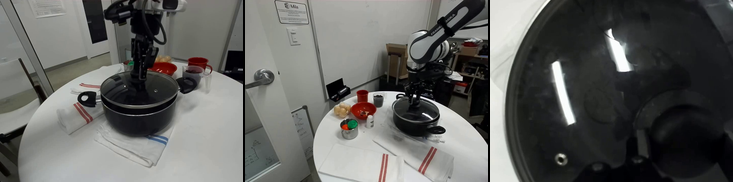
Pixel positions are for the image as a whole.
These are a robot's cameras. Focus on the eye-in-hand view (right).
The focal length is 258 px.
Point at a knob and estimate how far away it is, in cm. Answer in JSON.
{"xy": [688, 141], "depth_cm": 15.5}
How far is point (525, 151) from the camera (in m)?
0.213
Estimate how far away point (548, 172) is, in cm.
21.9
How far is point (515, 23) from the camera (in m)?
0.305
